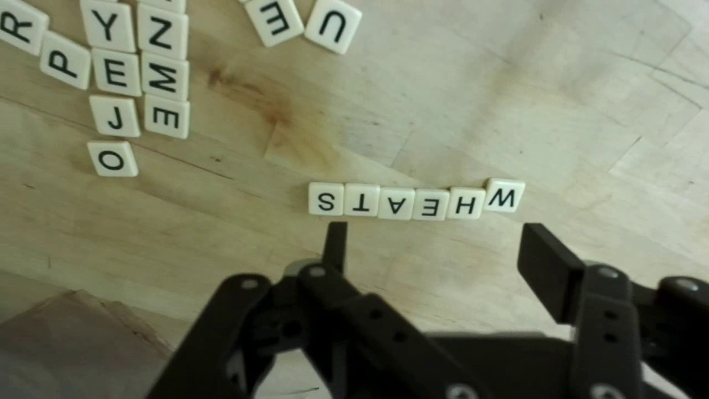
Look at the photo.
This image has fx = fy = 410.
Please state how far the whitish block at (325, 193) has to travel left/right, up/down and forward/back, in directions relative to the camera, to get to the pale block at (397, 198). [cm] Positive means right and up and forward. Answer: 3.8, -0.3, 0.2
Is the pale block at (397, 198) over 3 cm across? Reply YES or NO. Answer: NO.
